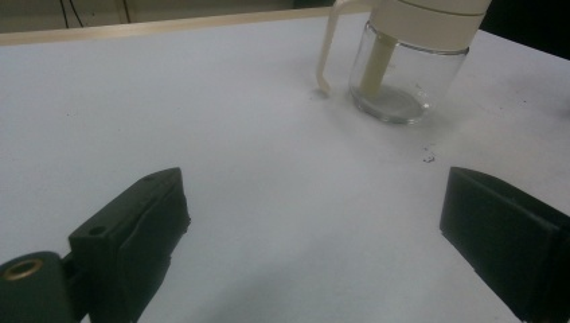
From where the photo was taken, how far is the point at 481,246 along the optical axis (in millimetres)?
77

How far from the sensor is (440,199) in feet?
0.652

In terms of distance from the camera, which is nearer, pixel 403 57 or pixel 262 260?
pixel 262 260

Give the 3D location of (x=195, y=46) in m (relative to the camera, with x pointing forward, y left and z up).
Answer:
(0.326, 0.101, 0.129)

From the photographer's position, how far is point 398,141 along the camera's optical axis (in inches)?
9.52

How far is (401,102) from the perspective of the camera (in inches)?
9.66

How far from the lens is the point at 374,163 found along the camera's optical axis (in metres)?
0.218

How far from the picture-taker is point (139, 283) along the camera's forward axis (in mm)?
67

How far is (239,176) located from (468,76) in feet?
1.092

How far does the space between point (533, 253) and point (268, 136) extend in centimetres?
18.0

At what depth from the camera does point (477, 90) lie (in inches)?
13.16

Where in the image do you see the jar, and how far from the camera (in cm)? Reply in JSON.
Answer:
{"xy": [410, 72], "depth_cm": 22.6}

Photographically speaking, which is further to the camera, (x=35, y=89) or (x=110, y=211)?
(x=35, y=89)

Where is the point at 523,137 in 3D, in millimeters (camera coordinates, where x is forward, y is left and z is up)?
(272, -224, 22)

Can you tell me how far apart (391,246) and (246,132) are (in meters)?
0.130

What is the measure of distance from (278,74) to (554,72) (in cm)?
40.3

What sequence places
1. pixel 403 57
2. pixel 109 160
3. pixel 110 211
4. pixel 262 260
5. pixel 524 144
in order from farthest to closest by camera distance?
1. pixel 524 144
2. pixel 403 57
3. pixel 109 160
4. pixel 262 260
5. pixel 110 211

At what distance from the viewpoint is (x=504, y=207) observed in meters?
0.070
